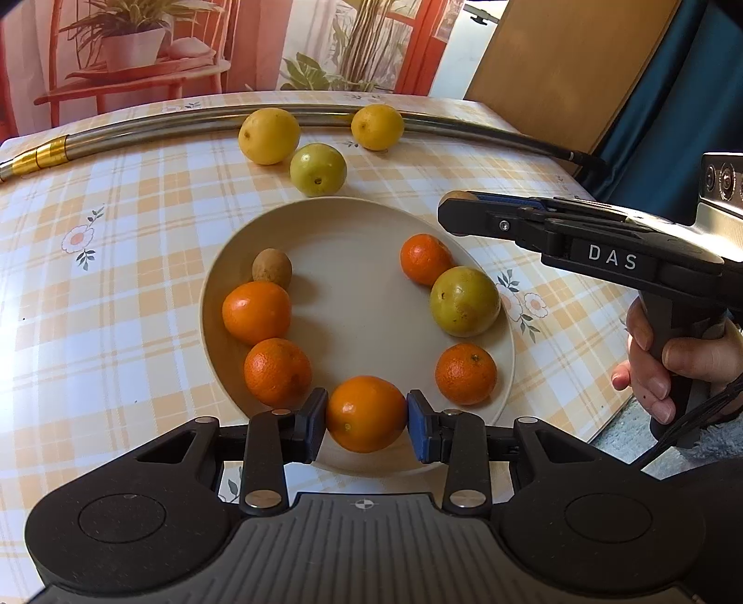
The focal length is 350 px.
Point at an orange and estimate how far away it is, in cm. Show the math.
Location: (367, 411)
Edges: (366, 375), (366, 452)
Size in the image = 452 - 375 = 77 px
Actual size ~ 3.1 cm
Depth = focal length * actual size / size in the image = 350 * 3.1 / 77 = 14.1 cm
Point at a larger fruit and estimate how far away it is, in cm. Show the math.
Location: (465, 300)
Edges: (451, 268), (477, 334)
Size in the image = sqrt((477 - 451)**2 + (334 - 268)**2) = 71 px
Actual size ~ 4.5 cm
Depth = focal length * actual size / size in the image = 350 * 4.5 / 71 = 22.2 cm
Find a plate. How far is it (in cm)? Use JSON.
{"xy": [360, 317], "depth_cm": 22.7}
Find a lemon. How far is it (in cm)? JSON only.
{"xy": [269, 133], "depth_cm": 26.4}
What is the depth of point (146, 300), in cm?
19.5
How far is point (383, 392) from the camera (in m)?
0.134
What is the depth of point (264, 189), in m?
0.283
